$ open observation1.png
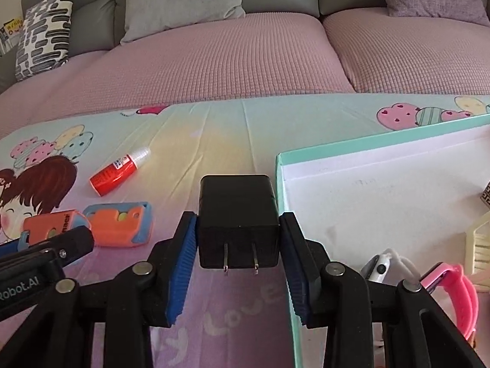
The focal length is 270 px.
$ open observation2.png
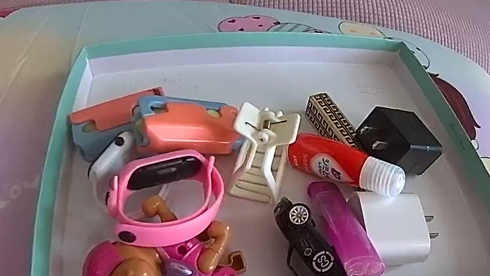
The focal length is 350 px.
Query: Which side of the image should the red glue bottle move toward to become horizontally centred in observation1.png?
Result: right
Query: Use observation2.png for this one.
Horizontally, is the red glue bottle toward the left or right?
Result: right
